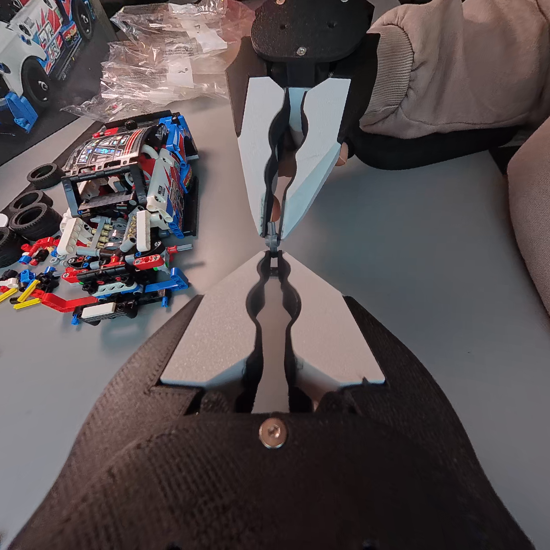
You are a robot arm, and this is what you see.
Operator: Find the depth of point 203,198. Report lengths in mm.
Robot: About 278 mm from the camera.
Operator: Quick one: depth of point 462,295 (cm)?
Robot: The camera is 17.6 cm from point 462,295.
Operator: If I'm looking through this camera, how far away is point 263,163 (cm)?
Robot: About 14.1 cm from the camera.
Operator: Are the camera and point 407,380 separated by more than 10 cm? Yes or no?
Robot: No
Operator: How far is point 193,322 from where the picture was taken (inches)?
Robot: Looks like 3.3 in.
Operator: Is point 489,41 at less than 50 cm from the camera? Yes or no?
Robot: Yes
